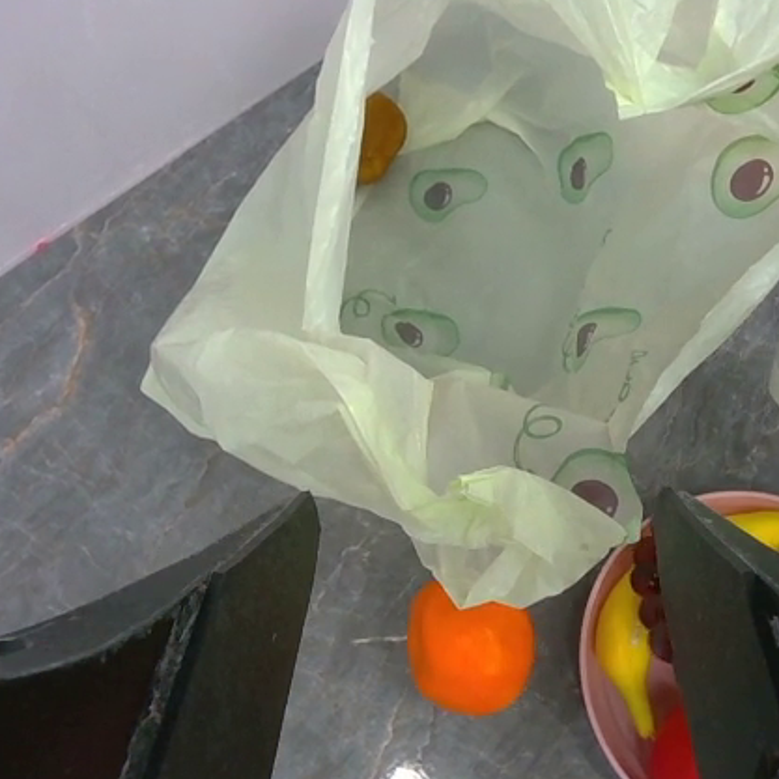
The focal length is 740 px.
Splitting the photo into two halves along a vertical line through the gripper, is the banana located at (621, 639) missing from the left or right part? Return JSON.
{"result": "left"}
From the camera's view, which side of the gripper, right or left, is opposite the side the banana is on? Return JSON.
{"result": "left"}
